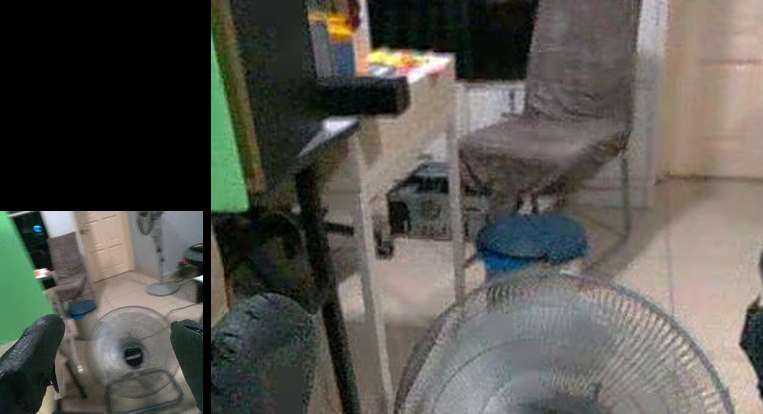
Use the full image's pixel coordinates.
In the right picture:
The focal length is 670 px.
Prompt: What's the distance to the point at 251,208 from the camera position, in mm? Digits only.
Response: 650

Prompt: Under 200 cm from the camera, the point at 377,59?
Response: yes

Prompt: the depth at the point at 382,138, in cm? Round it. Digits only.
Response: 98

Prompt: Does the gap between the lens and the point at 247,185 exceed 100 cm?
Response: no

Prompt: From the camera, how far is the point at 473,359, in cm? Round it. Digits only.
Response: 80

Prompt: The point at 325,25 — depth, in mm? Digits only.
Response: 957

